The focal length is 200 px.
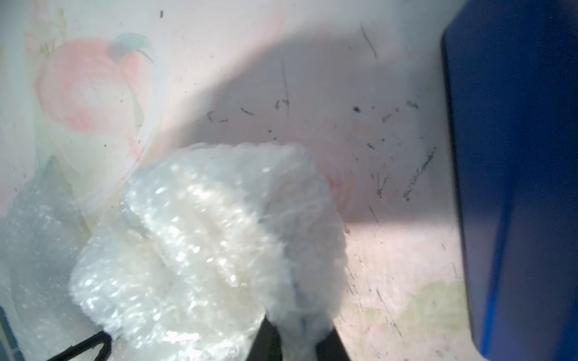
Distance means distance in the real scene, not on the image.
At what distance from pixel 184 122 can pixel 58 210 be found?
0.24m

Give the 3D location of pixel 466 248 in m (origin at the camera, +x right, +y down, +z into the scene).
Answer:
(0.092, 0.031, 0.105)

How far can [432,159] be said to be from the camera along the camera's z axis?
10.4 cm

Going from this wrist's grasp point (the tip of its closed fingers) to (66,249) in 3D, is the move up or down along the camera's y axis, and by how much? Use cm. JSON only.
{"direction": "down", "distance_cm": 2.8}

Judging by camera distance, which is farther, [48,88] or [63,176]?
[63,176]

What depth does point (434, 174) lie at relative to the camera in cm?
10.5

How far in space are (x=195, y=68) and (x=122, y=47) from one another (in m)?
0.08

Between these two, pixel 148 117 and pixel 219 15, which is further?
pixel 148 117

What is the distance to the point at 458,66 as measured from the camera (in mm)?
87

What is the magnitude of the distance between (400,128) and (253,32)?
102 millimetres

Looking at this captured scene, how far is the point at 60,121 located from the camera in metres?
0.21

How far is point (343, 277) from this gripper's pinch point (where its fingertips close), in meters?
0.05

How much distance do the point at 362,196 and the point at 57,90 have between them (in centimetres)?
30.8

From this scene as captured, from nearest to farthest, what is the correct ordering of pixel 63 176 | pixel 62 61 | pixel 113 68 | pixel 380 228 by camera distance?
pixel 380 228
pixel 113 68
pixel 62 61
pixel 63 176

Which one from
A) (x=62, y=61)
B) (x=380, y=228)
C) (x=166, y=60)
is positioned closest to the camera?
(x=380, y=228)

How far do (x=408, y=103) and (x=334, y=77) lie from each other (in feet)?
0.13

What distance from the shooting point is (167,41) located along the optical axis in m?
0.15

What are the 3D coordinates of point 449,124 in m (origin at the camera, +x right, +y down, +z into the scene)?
(0.078, -0.027, 0.099)

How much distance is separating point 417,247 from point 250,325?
0.329 feet

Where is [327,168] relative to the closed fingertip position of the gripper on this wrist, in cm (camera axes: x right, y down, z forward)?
(2.2, -6.0, 2.8)

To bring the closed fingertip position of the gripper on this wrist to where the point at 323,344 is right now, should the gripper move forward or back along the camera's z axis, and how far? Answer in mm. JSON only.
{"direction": "back", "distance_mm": 29}

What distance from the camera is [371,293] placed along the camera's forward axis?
0.13m

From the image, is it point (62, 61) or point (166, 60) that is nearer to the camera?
point (166, 60)

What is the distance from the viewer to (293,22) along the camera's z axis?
0.12 m

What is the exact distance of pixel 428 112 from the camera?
10.1 centimetres

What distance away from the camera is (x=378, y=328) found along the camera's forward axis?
13.1 centimetres

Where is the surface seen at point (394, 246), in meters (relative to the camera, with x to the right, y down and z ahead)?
(0.061, 0.034, 0.118)
